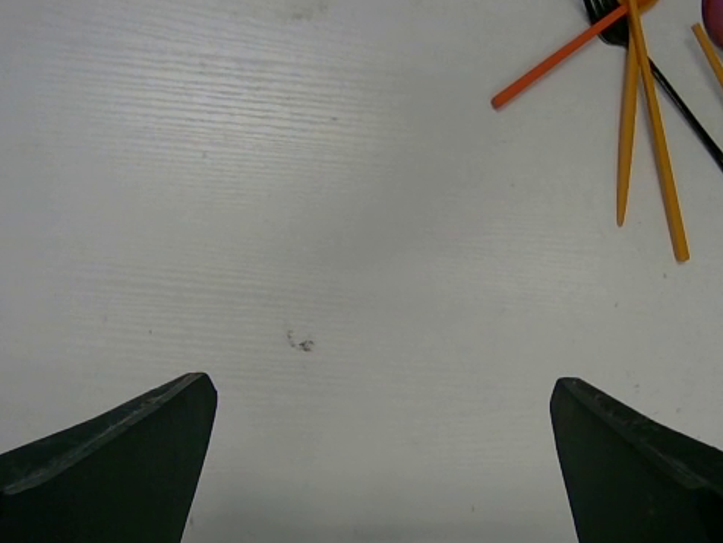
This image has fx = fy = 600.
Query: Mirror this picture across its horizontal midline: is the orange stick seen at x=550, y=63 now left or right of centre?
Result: right
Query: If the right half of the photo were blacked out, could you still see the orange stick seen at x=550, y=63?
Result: no
